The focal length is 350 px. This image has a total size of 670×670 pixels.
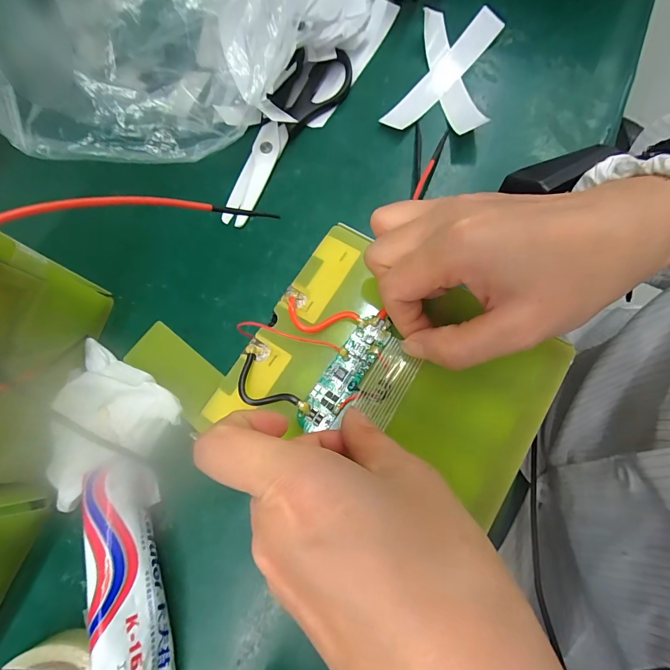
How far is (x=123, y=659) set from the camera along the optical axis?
18.5cm

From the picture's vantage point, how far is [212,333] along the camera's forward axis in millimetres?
270

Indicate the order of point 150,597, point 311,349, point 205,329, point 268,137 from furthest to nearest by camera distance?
point 268,137, point 205,329, point 150,597, point 311,349

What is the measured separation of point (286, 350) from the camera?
18.5 centimetres

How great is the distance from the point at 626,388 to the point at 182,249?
1.178 feet

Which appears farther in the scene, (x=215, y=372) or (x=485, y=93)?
(x=485, y=93)

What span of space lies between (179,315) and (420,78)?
0.295 m

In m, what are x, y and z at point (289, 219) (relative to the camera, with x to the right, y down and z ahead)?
(-0.037, -0.094, 0.289)

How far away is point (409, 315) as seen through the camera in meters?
0.162

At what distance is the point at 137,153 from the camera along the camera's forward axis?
0.889ft

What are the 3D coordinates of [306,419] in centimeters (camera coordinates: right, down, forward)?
(-1.4, 4.1, 17.2)

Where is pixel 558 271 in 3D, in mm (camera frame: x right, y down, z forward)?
(84, -24, 133)

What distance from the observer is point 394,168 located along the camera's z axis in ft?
0.962

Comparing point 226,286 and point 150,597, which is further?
point 226,286

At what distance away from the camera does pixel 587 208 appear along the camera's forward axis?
0.457 ft

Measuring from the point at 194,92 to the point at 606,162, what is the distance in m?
0.322

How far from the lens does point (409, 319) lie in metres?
0.163

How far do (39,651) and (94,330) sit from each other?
195mm

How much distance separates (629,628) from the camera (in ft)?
0.772

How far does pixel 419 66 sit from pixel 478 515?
0.357 meters

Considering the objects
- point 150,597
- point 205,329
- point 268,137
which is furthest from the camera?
point 268,137

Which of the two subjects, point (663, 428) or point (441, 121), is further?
point (441, 121)

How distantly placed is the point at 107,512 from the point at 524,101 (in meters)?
0.431
